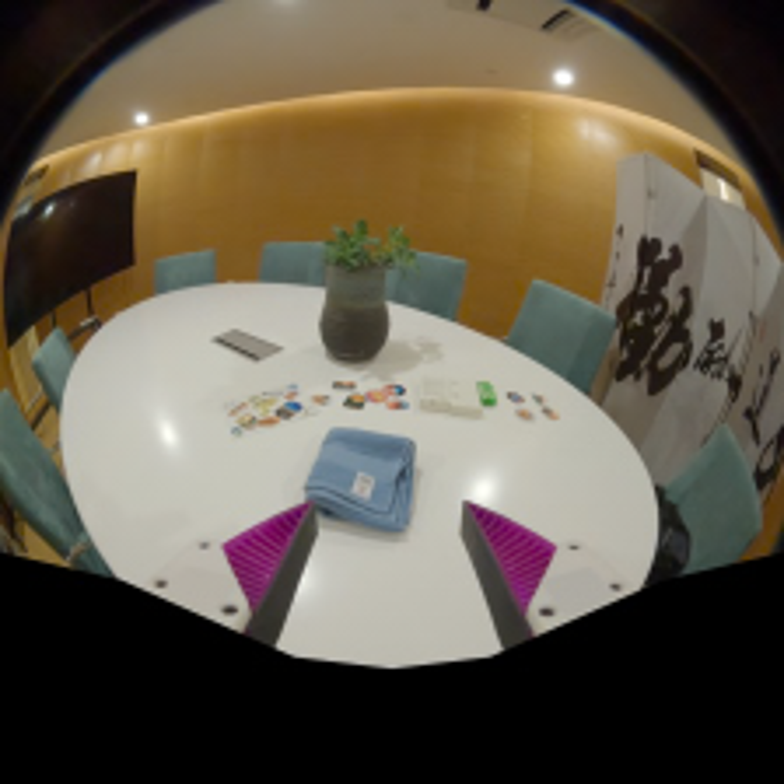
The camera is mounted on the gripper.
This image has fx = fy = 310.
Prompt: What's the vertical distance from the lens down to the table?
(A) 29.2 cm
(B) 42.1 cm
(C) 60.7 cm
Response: (B) 42.1 cm

